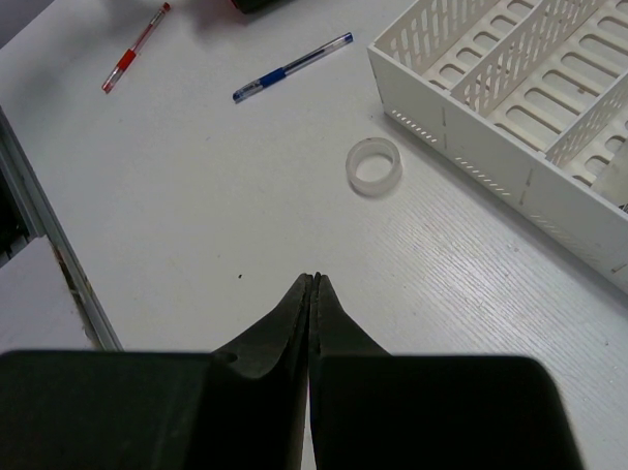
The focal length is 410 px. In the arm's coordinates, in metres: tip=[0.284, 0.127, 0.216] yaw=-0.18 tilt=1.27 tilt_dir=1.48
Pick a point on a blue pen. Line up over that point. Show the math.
Blue pen: at (276, 75)
Spot straight below the gripper: (390, 346)
Error right in the picture: about -0.112 m
Error up in the picture: about 0.297 m
Picture right, in the arm's axes = (cos(yaw), sin(yaw)) = (cos(-0.18), sin(-0.18)) = (0.984, -0.179)
Picture up, in the arm's axes = (-sin(yaw), cos(yaw)) = (0.179, 0.984)
Move = error right * picture right + error up * picture up = -0.112 * (0.984, -0.179) + 0.297 * (0.179, 0.984) = (-0.057, 0.312) m
Target = tip + move = (0.284, 0.127) + (-0.057, 0.312) = (0.227, 0.439) m
Distance to move = sqrt((-0.057)^2 + 0.312^2) = 0.317 m
Lined up already (within 0.02 m)? 0.317 >= 0.02, so no
